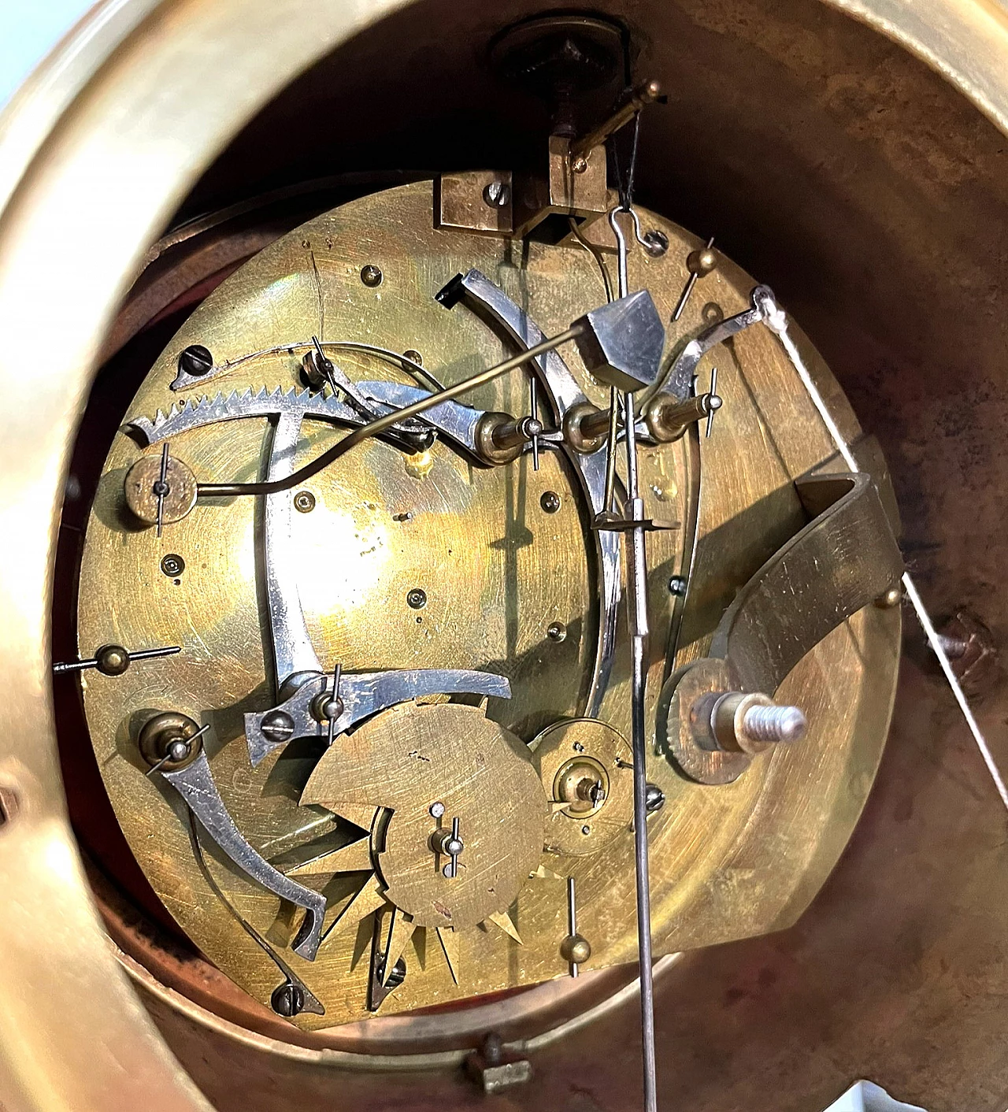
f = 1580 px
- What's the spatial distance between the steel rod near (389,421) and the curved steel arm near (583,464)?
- 0.037 metres
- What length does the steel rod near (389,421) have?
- 0.044 metres
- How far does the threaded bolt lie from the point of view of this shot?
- 0.179 metres
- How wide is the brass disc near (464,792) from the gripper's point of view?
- 0.025 metres
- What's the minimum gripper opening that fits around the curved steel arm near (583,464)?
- 0.005 metres
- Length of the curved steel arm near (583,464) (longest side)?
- 0.055 metres
